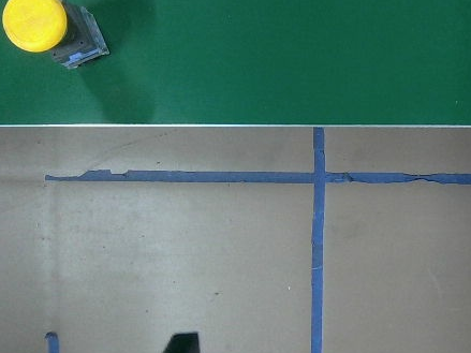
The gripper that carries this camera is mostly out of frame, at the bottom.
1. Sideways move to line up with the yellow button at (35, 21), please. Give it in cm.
left: 18.4 cm
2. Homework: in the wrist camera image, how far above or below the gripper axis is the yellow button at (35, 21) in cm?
up: 12.7 cm
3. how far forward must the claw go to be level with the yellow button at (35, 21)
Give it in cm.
~16.5 cm
